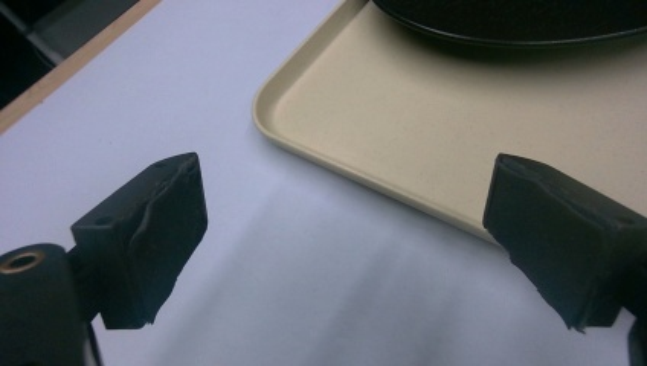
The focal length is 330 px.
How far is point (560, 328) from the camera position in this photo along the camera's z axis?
11.4 cm

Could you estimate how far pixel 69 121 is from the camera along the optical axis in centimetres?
27.3

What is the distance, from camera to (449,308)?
0.414ft

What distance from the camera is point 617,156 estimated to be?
14.0 cm

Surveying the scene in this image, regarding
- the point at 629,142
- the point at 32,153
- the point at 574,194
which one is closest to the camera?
the point at 574,194

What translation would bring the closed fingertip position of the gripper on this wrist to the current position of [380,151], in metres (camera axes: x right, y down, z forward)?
(0.025, -0.012, 0.064)

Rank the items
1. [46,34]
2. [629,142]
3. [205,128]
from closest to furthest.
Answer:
[629,142] → [205,128] → [46,34]

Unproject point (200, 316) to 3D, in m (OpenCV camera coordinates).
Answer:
(-0.056, 0.060, 0.149)

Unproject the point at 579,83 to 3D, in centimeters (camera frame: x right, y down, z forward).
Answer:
(12.9, -5.1, 16.6)

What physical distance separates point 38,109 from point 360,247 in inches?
12.88

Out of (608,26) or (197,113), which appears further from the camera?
(197,113)

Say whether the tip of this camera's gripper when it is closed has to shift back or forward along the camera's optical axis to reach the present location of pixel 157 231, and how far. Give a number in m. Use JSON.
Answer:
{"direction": "back", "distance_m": 0.035}

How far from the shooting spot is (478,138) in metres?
0.162

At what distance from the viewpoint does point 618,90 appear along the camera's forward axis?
157 mm

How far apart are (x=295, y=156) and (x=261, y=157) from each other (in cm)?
2.1

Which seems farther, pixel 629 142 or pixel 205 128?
pixel 205 128

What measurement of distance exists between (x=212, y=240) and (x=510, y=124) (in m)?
0.160

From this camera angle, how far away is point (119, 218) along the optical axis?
6.3 centimetres

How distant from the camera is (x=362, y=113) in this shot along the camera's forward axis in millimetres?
189

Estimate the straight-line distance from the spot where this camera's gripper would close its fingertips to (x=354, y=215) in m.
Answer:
0.055

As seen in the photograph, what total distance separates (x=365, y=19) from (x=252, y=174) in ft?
0.474

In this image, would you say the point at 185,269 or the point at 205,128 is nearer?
the point at 185,269

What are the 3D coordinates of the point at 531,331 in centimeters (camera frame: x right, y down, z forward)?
(7.3, 5.2, 11.5)

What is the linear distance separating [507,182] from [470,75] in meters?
0.122

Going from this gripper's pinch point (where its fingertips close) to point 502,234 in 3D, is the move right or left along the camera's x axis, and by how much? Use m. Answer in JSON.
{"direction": "right", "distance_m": 0.044}

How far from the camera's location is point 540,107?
16.3cm

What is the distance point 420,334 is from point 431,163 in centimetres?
7.7
